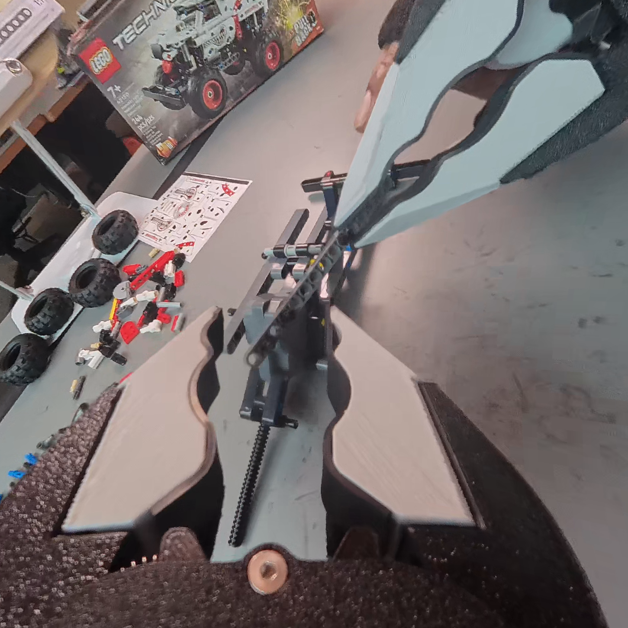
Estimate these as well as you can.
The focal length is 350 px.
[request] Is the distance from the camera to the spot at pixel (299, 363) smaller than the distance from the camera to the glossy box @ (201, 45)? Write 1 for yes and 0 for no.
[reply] 1
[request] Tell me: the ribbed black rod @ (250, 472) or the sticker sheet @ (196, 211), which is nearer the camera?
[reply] the ribbed black rod
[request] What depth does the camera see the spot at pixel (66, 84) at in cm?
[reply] 142.5 centimeters
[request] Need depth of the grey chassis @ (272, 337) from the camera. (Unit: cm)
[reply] 16.1 centimeters
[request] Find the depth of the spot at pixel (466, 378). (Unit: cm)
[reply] 18.1 centimeters
